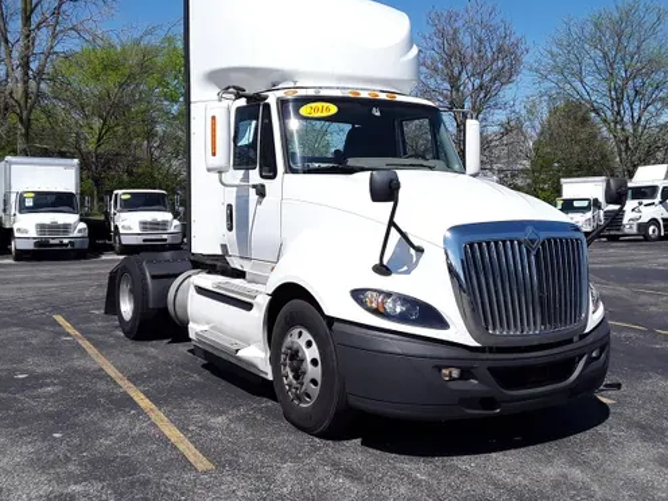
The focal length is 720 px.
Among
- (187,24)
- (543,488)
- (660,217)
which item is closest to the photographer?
(543,488)

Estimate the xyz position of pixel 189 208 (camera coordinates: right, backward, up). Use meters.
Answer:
(-1.45, -7.17, 0.42)

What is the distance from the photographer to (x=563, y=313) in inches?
187

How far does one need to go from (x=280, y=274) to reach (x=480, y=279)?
58.4 inches

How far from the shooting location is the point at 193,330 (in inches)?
263

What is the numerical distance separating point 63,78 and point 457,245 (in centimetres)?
3414

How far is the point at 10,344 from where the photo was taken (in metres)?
8.37

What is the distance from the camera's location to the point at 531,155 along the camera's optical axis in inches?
1733

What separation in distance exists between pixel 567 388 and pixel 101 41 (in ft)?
101

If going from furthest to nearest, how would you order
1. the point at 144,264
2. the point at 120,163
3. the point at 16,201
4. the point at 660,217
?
the point at 120,163
the point at 660,217
the point at 16,201
the point at 144,264

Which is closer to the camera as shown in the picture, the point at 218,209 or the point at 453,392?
the point at 453,392

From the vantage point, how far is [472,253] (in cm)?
442

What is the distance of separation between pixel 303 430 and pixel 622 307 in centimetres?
818

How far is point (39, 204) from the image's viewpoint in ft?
74.4

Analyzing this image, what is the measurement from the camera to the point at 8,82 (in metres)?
30.2

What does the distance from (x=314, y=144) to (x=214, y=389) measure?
2325 millimetres

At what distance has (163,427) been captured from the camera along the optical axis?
526 cm

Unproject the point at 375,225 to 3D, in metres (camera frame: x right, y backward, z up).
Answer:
(0.27, -4.78, 0.17)

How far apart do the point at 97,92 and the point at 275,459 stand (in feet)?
121

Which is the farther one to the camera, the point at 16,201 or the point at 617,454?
the point at 16,201

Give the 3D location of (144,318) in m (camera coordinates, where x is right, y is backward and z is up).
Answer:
(-2.16, -8.21, -0.78)

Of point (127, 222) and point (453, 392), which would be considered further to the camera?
point (127, 222)

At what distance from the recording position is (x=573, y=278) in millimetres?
4833
